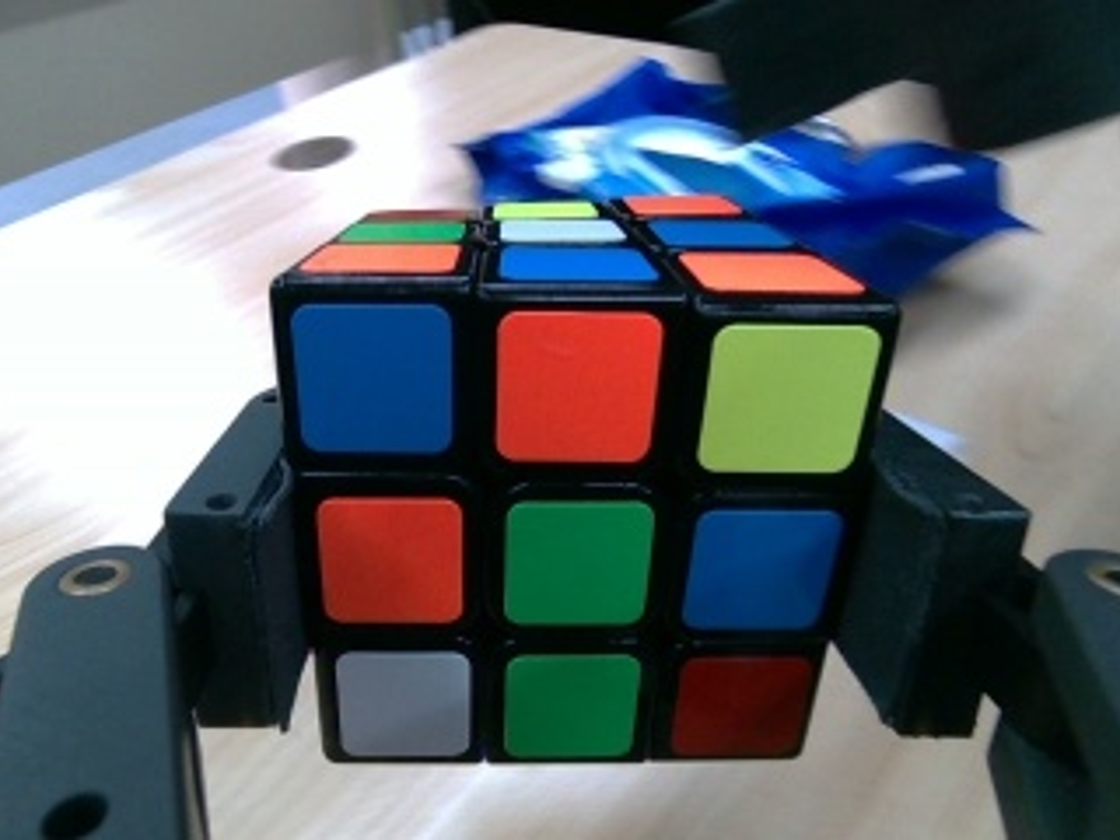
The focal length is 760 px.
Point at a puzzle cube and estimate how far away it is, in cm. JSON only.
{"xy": [575, 509], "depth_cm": 7.7}
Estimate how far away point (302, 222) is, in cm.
38.6
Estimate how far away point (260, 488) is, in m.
0.077
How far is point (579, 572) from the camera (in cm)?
8.0
